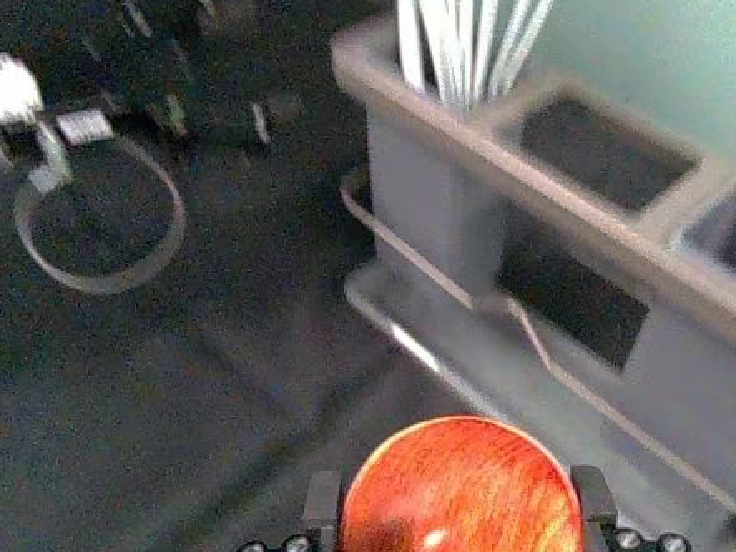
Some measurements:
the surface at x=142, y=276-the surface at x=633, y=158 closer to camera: The surface at x=633, y=158
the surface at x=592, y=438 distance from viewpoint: 12.5 inches
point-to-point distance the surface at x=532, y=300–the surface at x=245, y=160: 9.0 inches
